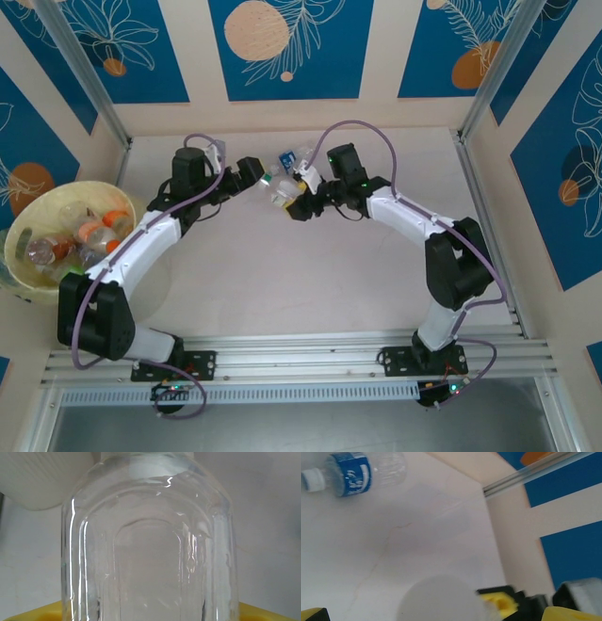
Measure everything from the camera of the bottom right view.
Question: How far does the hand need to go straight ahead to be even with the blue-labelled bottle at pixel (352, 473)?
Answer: 0.243 m.

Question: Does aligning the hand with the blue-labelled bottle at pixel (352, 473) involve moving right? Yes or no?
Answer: No.

